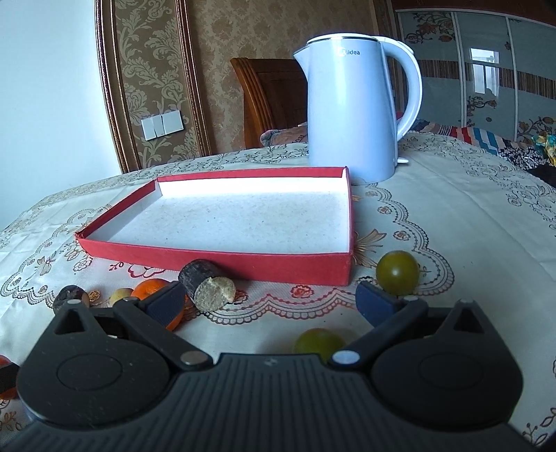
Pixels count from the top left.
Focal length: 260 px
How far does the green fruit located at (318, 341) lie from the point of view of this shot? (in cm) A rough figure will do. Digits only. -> 13
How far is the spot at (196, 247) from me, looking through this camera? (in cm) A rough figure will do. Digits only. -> 27
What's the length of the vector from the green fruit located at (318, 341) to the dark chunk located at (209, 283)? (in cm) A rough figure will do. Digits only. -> 9
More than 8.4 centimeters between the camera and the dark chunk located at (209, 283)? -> Yes
